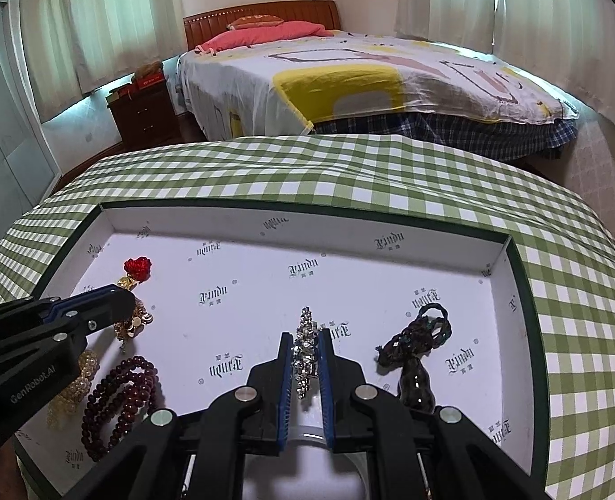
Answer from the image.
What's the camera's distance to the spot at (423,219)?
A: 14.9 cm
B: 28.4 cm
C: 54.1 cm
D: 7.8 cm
A
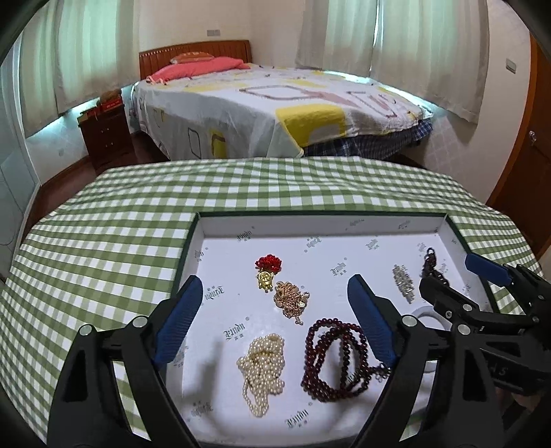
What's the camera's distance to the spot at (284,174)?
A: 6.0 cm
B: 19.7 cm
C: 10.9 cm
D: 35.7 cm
D
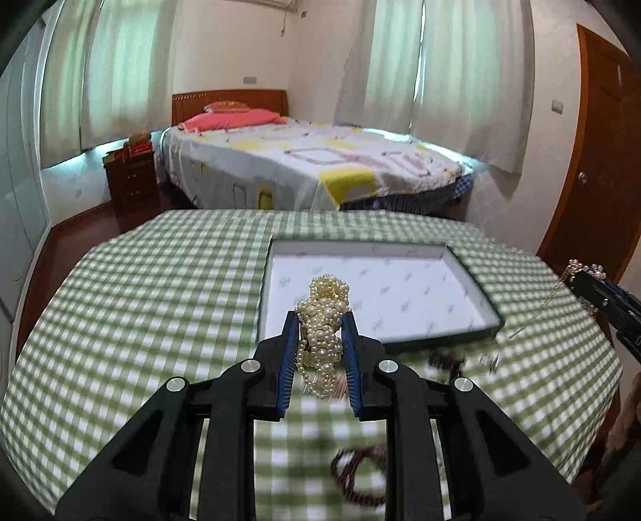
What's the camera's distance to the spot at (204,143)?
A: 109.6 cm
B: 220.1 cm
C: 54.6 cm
A
